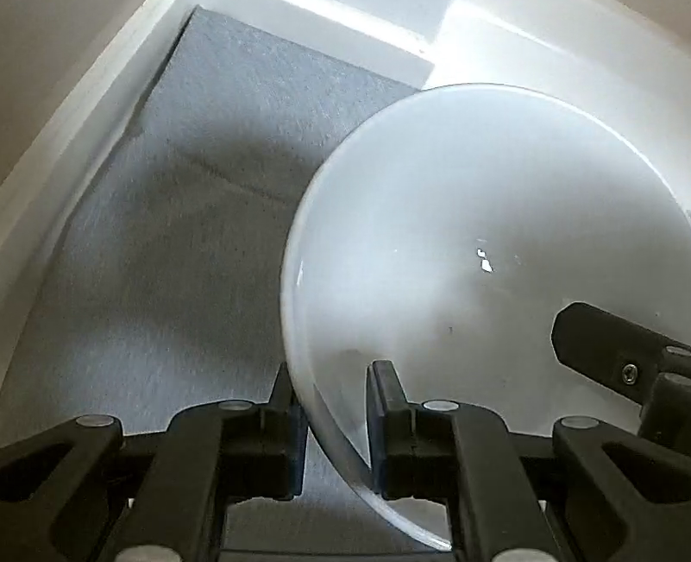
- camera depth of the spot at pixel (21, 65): 19.6 centimetres
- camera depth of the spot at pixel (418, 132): 15.1 centimetres
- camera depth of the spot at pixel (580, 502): 8.1 centimetres
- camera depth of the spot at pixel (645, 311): 16.0 centimetres
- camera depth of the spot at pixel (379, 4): 31.5 centimetres
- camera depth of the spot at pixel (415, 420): 10.9 centimetres
